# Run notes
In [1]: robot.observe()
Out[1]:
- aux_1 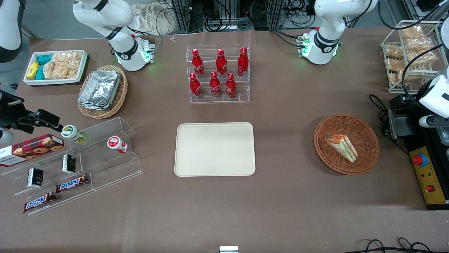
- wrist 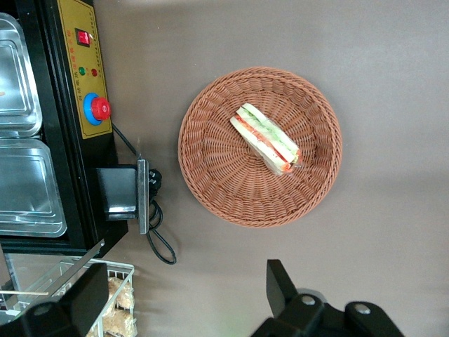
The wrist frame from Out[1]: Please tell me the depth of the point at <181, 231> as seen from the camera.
Roughly 62.0 centimeters.
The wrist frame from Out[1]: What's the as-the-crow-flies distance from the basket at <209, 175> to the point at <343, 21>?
Roughly 36.6 centimeters.
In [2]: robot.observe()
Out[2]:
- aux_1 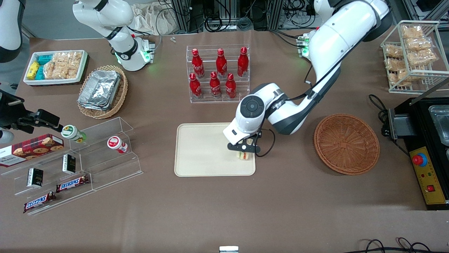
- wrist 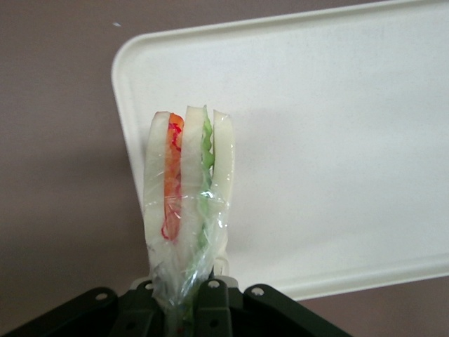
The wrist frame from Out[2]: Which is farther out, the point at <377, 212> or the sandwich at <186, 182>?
The point at <377, 212>.
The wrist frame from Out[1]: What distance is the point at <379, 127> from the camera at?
Roughly 50.1 centimeters.
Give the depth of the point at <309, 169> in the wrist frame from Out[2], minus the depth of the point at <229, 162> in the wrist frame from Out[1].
-28.4 centimeters.
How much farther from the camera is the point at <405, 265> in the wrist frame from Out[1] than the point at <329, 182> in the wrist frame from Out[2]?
30.2 centimeters.
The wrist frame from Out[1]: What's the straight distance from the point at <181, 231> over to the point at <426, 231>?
Roughly 51.1 centimeters.
